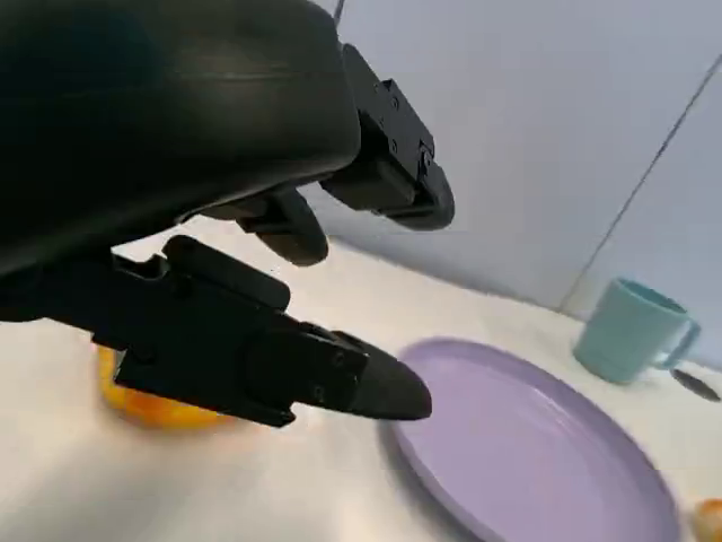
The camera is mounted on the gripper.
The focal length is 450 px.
I'd like to know which is nearer the camera: the spot at (x=525, y=300) or the spot at (x=119, y=447). Tell me briefly.
=> Pretty sure it's the spot at (x=119, y=447).
Give a pixel on the plate, and its distance along the optical axis in centimeters.
=> (x=530, y=453), 30 centimetres
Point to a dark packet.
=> I can't find the dark packet in this picture.
